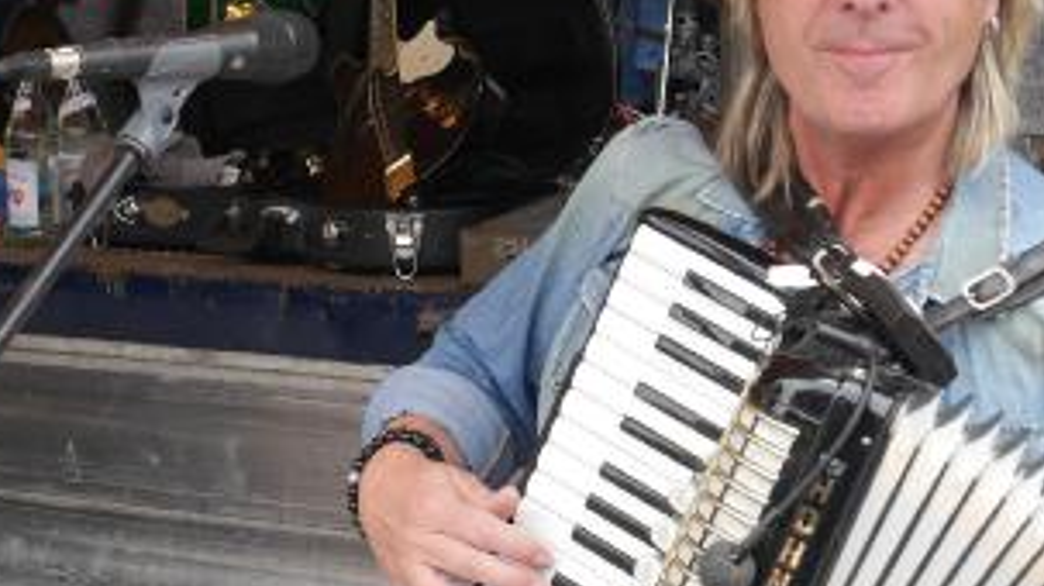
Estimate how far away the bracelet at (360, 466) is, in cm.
246.0
